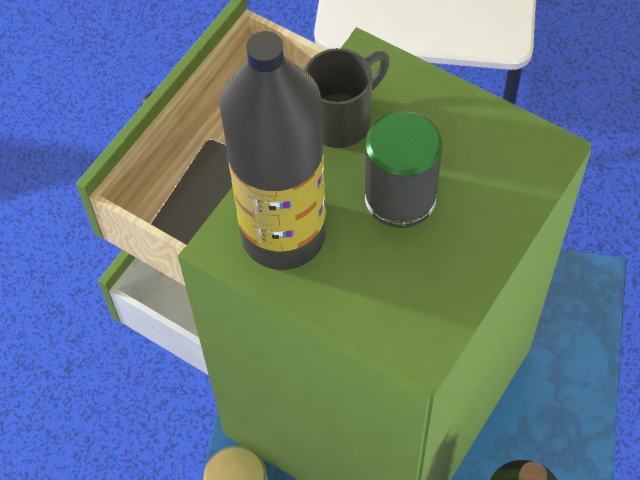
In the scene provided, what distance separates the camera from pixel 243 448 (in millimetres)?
1699

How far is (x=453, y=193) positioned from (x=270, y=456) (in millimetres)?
555

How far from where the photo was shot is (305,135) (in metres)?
1.076

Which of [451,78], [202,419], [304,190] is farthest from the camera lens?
[202,419]

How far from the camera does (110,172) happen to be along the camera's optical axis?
1.373 meters

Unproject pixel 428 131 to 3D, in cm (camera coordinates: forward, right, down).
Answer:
(121.5, 10.5, -10.5)

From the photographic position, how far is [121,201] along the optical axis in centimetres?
141.4

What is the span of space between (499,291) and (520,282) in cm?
10.5

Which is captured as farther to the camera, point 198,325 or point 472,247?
point 198,325

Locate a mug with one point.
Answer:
(344, 84)

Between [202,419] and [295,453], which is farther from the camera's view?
[202,419]

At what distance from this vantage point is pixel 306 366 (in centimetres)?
132.1

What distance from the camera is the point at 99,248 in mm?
2828

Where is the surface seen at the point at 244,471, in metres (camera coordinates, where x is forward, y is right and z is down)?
(1.683, -0.101, 0.310)

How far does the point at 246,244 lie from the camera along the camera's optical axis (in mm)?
1261

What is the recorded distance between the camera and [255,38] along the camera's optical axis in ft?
3.352

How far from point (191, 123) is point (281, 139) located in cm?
43.2

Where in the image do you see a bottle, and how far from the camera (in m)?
(275,155), 1.082 m

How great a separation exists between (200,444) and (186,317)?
98.4 centimetres
